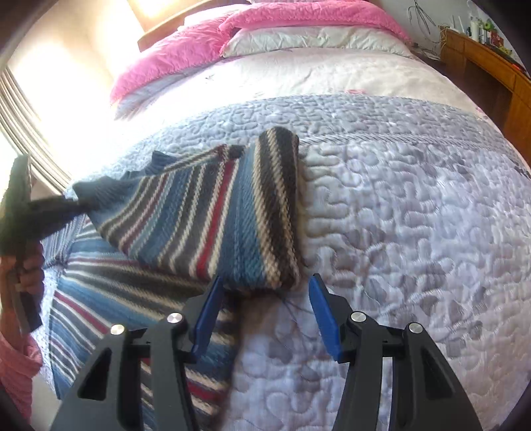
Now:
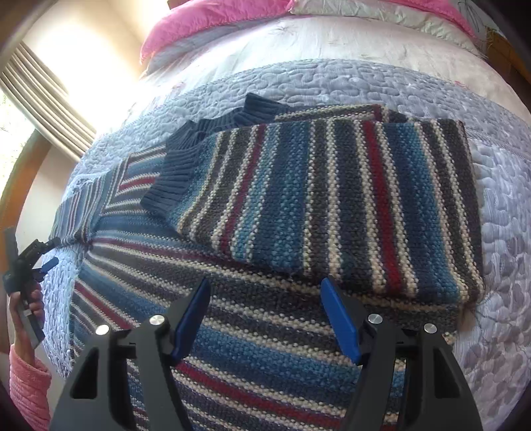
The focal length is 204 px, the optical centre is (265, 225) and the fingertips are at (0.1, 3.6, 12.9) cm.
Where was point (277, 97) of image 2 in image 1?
[174, 150]
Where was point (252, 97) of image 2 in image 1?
[155, 154]
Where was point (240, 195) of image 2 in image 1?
[143, 222]
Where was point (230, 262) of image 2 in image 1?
[139, 265]
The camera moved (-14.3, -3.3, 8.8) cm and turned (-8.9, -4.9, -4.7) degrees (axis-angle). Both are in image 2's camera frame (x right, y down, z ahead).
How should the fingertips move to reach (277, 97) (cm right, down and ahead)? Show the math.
Same point in image 1: (174, 150)
Lens distortion: too large to triangulate
Estimated depth: about 23.4 cm
Right of the camera: about 1.6 cm
Down from the camera: about -17.1 cm
From the fingertips = (right, down, depth) - fingertips = (1.6, -17.1, 23.4) - (0.1, 3.6, 12.9) = (1.5, -20.7, 10.5) cm
Between the fingers? no
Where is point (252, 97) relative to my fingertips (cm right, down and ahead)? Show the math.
Same point in image 1: (155, 154)
Lens distortion: too large to triangulate
Estimated depth: about 21.9 cm
Right of the camera: about -1.7 cm
Down from the camera: about -16.0 cm
From the fingertips = (right, down, depth) - fingertips = (-1.7, -16.0, 21.9) - (0.1, 3.6, 12.9) = (-1.8, -19.6, 9.0) cm
Between the fingers? no
